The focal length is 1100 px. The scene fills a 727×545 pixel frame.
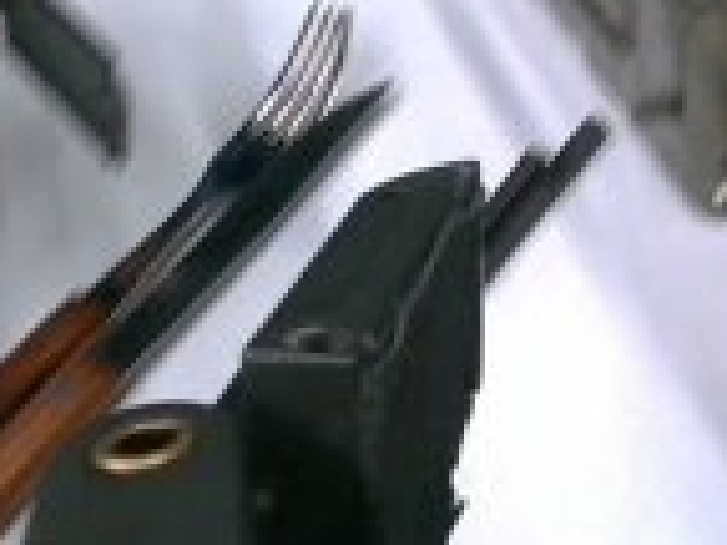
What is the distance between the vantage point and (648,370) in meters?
0.253

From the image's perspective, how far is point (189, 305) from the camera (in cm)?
29.8

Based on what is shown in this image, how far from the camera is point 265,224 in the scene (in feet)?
1.007

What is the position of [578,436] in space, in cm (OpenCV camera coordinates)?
(4.9, 3.8, 25.0)

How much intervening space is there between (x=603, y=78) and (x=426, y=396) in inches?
9.29

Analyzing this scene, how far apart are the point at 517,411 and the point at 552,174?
0.221ft

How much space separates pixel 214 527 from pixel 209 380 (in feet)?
0.738

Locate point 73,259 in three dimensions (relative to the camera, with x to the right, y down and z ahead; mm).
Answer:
(-75, -4, 324)

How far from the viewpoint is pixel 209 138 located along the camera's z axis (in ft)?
1.104

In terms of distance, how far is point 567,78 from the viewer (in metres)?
0.312

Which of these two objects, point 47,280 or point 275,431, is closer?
point 275,431

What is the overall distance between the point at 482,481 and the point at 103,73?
12.5 cm

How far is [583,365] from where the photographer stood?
10.21 inches

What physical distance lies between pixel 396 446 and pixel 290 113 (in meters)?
0.258

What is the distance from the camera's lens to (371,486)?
0.074 meters

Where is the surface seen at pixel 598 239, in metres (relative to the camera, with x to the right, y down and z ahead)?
(0.060, -0.008, 0.278)

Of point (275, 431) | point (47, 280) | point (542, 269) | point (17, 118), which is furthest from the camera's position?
point (17, 118)

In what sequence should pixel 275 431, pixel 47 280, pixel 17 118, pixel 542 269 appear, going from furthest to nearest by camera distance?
pixel 17 118
pixel 47 280
pixel 542 269
pixel 275 431

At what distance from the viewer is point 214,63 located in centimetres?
35.5

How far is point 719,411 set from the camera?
243 mm

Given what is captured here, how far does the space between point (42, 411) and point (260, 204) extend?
72 millimetres
